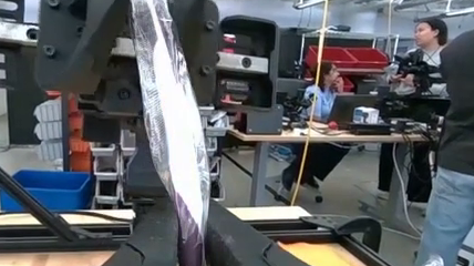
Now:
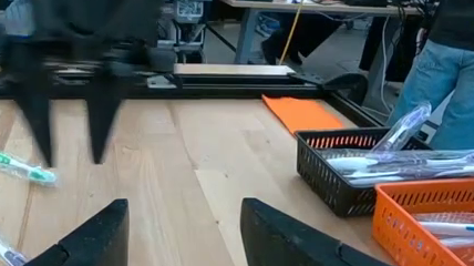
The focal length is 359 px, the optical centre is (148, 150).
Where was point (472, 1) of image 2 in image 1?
[469, 133]
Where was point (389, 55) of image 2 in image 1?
[405, 178]
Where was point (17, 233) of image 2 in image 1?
out of view
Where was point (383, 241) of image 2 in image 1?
out of view
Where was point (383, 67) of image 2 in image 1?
[402, 189]
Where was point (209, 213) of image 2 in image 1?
out of view
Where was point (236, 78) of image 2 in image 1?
[250, 224]
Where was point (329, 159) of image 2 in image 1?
out of view
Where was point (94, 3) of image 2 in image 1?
moved
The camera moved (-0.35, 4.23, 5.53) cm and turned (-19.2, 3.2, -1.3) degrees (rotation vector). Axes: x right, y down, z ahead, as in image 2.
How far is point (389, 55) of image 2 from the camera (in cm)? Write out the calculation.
Same point in image 1: (405, 178)
Lens distortion: small
Without the rotation = (405, 178) rotated by (19.2, -3.2, 1.3) degrees = (383, 62)
Parallax in y = 62 - 55 = 7 px, too small to triangulate
Estimated depth: about 250.9 cm
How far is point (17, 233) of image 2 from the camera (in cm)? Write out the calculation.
Same point in image 1: out of view, so can't triangulate
Estimated depth: about 33.3 cm
